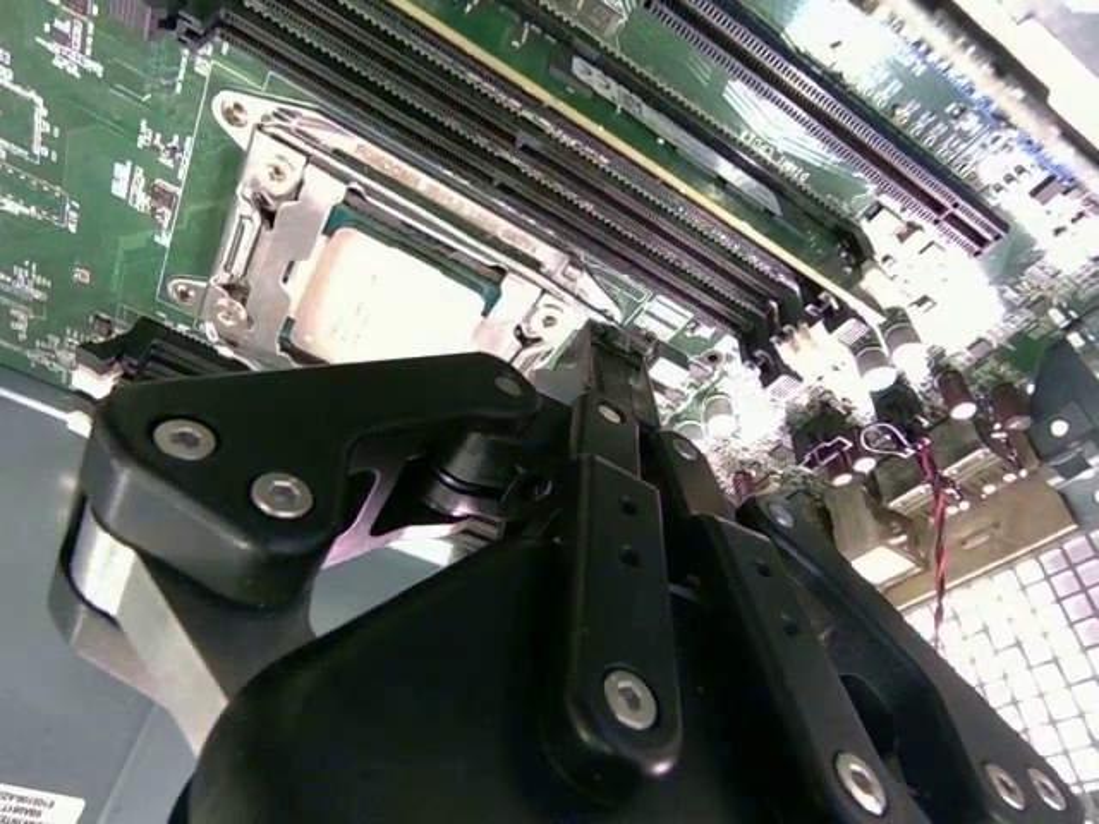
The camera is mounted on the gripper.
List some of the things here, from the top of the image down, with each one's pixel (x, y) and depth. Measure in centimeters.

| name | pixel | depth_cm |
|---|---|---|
| black memory slot | [371, 54] | 12.9 |
| green motherboard | [792, 136] | 13.7 |
| black memory slot | [902, 172] | 13.1 |
| black memory slot | [564, 218] | 15.0 |
| cylindrical capacitor | [905, 349] | 16.3 |
| cylindrical capacitor | [874, 368] | 16.7 |
| cylindrical capacitor | [952, 387] | 17.4 |
| cylindrical capacitor | [1008, 402] | 17.4 |
| cylindrical capacitor | [718, 414] | 18.3 |
| cylindrical capacitor | [694, 431] | 19.6 |
| cylindrical capacitor | [862, 460] | 18.6 |
| cylindrical capacitor | [838, 469] | 19.1 |

